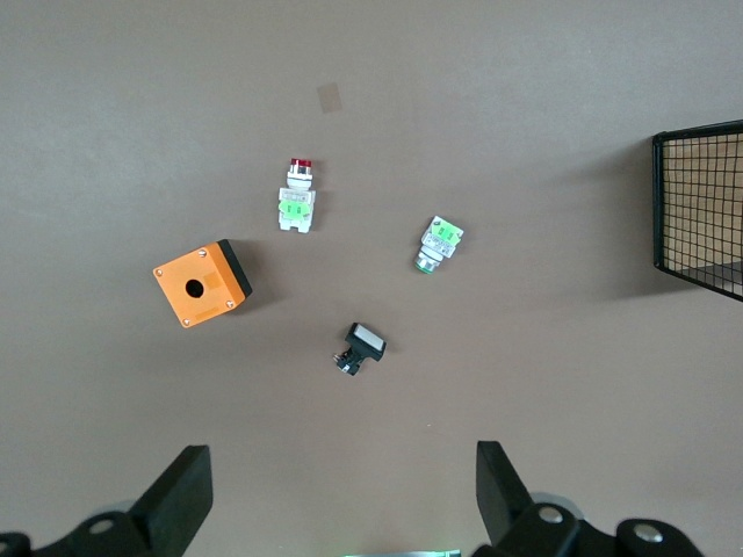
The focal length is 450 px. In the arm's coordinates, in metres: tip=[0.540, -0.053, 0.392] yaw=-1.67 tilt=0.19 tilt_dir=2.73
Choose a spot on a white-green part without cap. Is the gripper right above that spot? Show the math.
White-green part without cap: at (439, 244)
Going straight down, the gripper lands at: (385, 247)
Offset right in the image ≈ 0.063 m
Offset up in the image ≈ 0.008 m
Image right, in the arm's axes = (cos(yaw), sin(yaw)) = (cos(-1.67), sin(-1.67)) = (-0.099, -0.995)
Image up, in the arm's axes = (-sin(yaw), cos(yaw)) = (0.995, -0.099)
Move = offset right · image right + offset up · image up = 0.063 · (-0.099, -0.995) + 0.008 · (0.995, -0.099) = (0.002, -0.063) m
New position = tip + move = (0.540, -0.053) + (0.002, -0.063) = (0.542, -0.116) m
Distance to move = √(0.002² + (-0.063)²) = 0.063 m
Lined up (within 0.02 m)? 0.063 ≥ 0.02, so no
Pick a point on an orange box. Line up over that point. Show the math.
Orange box: at (201, 283)
Going straight down, the gripper lands at: (385, 247)
Offset right in the image ≈ -0.208 m
Offset up in the image ≈ -0.027 m
Image right, in the arm's axes = (cos(yaw), sin(yaw)) = (cos(-1.67), sin(-1.67)) = (-0.099, -0.995)
Image up, in the arm's axes = (-sin(yaw), cos(yaw)) = (0.995, -0.099)
Move = offset right · image right + offset up · image up = -0.208 · (-0.099, -0.995) + (-0.027) · (0.995, -0.099) = (-0.006, 0.210) m
New position = tip + move = (0.540, -0.053) + (-0.006, 0.210) = (0.534, 0.157) m
Distance to move = √((-0.006)² + 0.210²) = 0.210 m
Already lined up (within 0.02 m)? 0.210 ≥ 0.02, so no
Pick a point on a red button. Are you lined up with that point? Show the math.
Red button: at (298, 194)
Going straight down, the gripper lands at: (385, 247)
Offset right in the image ≈ -0.096 m
Offset up in the image ≈ 0.069 m
Image right, in the arm's axes = (cos(yaw), sin(yaw)) = (cos(-1.67), sin(-1.67)) = (-0.099, -0.995)
Image up, in the arm's axes = (-sin(yaw), cos(yaw)) = (0.995, -0.099)
Move = offset right · image right + offset up · image up = -0.096 · (-0.099, -0.995) + 0.069 · (0.995, -0.099) = (0.078, 0.089) m
New position = tip + move = (0.540, -0.053) + (0.078, 0.089) = (0.618, 0.036) m
Distance to move = √(0.078² + 0.089²) = 0.118 m
Lined up (within 0.02 m)? 0.118 ≥ 0.02, so no
